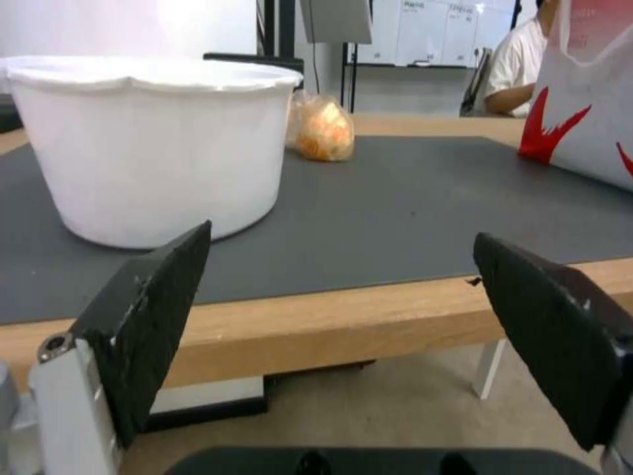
Tell which is farther away: point (204, 293) or point (501, 413).
Answer:
Probably point (501, 413).
Work out how far the small bag at (321, 127) is from the camera's viewpoint. Answer in m. A rough figure will do.
Answer:
I'd say 0.45 m.
Depth check: which is nearer the camera, point (494, 45) or the bowl at (148, 142)?
Answer:
I'd say the bowl at (148, 142).
From the bowl at (148, 142), how far is the small bag at (321, 127)? Answer in m. A rough figure will do.
Answer:
They're about 0.26 m apart.
In the actual world, point (110, 145) is how far from point (494, 45)? Answer in m. A rough figure will do.
Answer:
My estimate is 3.59 m.
How far is point (523, 56) from point (338, 144)? Answer in m. A rough figure will do.
Answer:
That's roughly 1.98 m.
